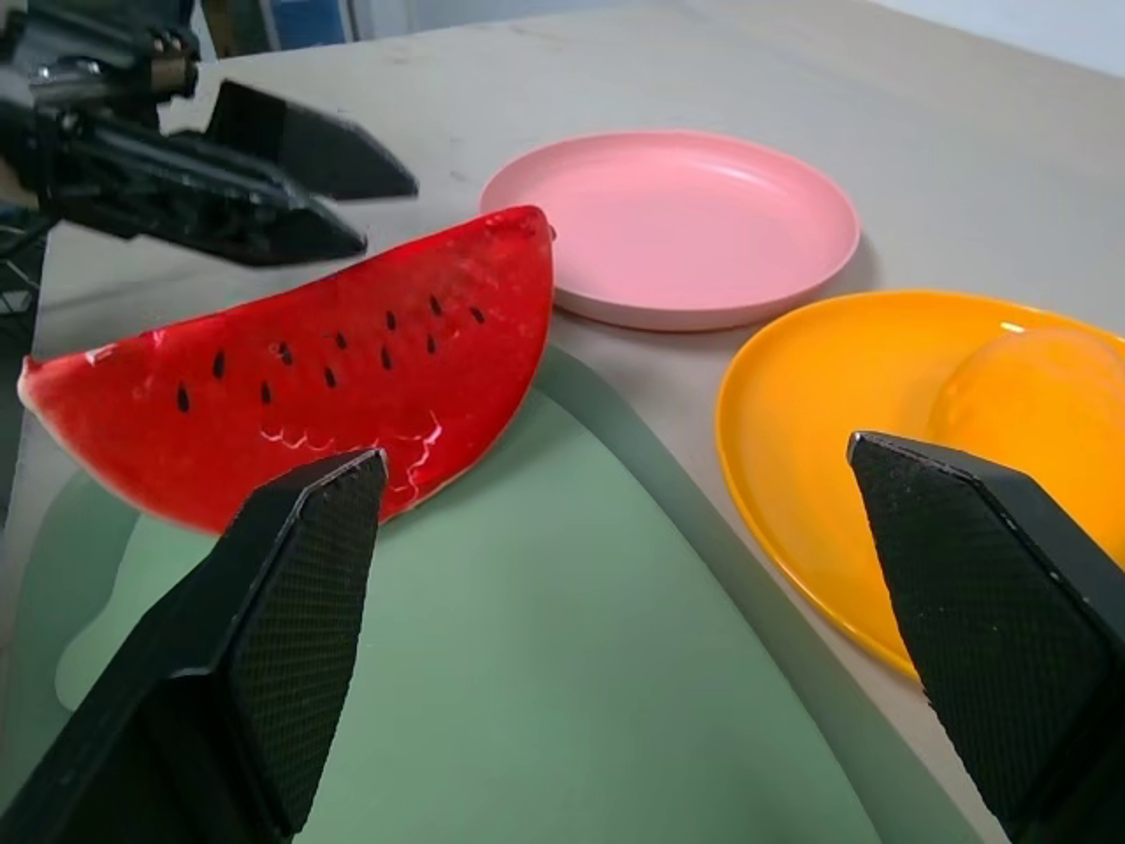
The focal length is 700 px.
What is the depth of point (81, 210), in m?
0.190
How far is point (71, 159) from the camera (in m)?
0.177
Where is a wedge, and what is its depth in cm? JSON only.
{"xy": [301, 377], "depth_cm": 20.5}
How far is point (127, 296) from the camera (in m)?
0.345
